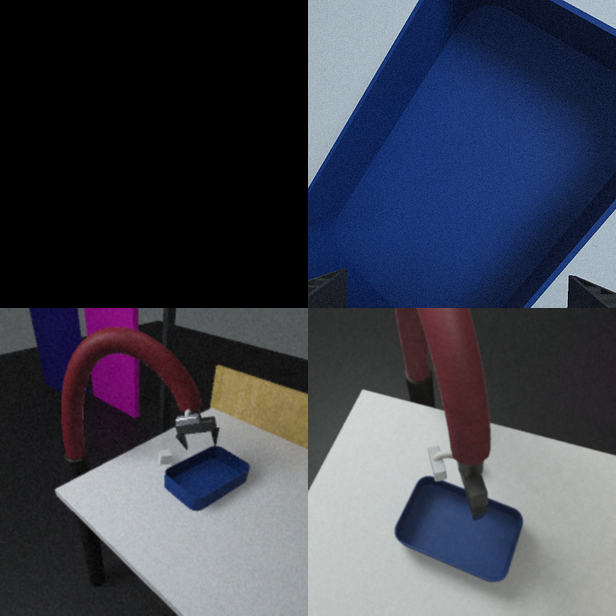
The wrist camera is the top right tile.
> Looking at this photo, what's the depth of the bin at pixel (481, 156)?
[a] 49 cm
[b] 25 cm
b
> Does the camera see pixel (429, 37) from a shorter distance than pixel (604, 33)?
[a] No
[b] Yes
a
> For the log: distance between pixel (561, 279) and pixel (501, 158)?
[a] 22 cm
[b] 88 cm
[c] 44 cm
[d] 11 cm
d
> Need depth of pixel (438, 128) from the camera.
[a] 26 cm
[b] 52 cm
a
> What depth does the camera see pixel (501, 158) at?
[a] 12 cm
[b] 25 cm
b
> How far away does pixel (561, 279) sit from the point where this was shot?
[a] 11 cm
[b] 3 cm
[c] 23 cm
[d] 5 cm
c
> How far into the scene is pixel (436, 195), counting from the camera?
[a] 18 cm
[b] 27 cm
b
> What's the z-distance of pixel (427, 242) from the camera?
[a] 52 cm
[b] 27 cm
b
